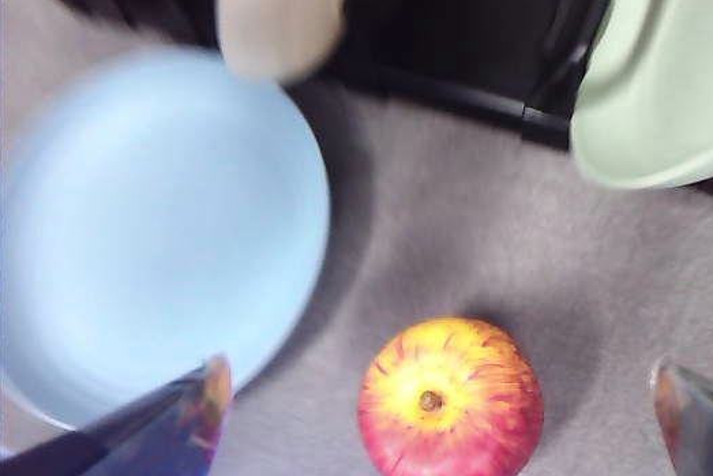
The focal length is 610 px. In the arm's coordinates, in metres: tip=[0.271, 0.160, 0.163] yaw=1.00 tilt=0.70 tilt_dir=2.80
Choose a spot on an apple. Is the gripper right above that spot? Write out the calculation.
Apple: at (451, 407)
Going straight down, the gripper lands at: (489, 405)
Offset right in the picture ≈ -0.013 m
Offset up in the picture ≈ 0.000 m
Picture right, in the arm's axes = (cos(yaw), sin(yaw)) = (cos(1.00), sin(1.00)) = (0.540, 0.841)
Picture up, in the arm's axes = (-sin(yaw), cos(yaw)) = (-0.841, 0.540)
Move = offset right · picture right + offset up · picture up = -0.013 · (0.540, 0.841) + 0.000 · (-0.841, 0.540) = (-0.007, -0.011) m
New position = tip + move = (0.271, 0.160) + (-0.007, -0.011) = (0.264, 0.149) m
Length of the move = √((-0.007)² + (-0.011)²) = 0.013 m
Lined up (within 0.02 m)? 0.013 < 0.02, so yes
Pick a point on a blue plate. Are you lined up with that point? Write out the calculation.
Blue plate: at (150, 225)
Going straight down, the gripper lands at: (489, 405)
Offset right in the picture ≈ -0.188 m
Offset up in the picture ≈ 0.100 m
Picture right, in the arm's axes = (cos(yaw), sin(yaw)) = (cos(1.00), sin(1.00)) = (0.540, 0.841)
Picture up, in the arm's axes = (-sin(yaw), cos(yaw)) = (-0.841, 0.540)
Move = offset right · picture right + offset up · picture up = -0.188 · (0.540, 0.841) + 0.100 · (-0.841, 0.540) = (-0.186, -0.104) m
New position = tip + move = (0.271, 0.160) + (-0.186, -0.104) = (0.085, 0.056) m
Length of the move = √((-0.186)² + (-0.104)²) = 0.213 m
Lined up (within 0.02 m)? 0.213 ≥ 0.02, so no
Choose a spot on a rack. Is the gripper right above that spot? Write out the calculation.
Rack: at (468, 33)
Going straight down, the gripper lands at: (489, 405)
Offset right in the picture ≈ -0.013 m
Offset up in the picture ≈ 0.192 m
Picture right, in the arm's axes = (cos(yaw), sin(yaw)) = (cos(1.00), sin(1.00)) = (0.540, 0.841)
Picture up, in the arm's axes = (-sin(yaw), cos(yaw)) = (-0.841, 0.540)
Move = offset right · picture right + offset up · picture up = -0.013 · (0.540, 0.841) + 0.192 · (-0.841, 0.540) = (-0.168, 0.093) m
New position = tip + move = (0.271, 0.160) + (-0.168, 0.093) = (0.103, 0.253) m
Length of the move = √((-0.168)² + 0.093²) = 0.192 m
Lined up (within 0.02 m)? 0.192 ≥ 0.02, so no
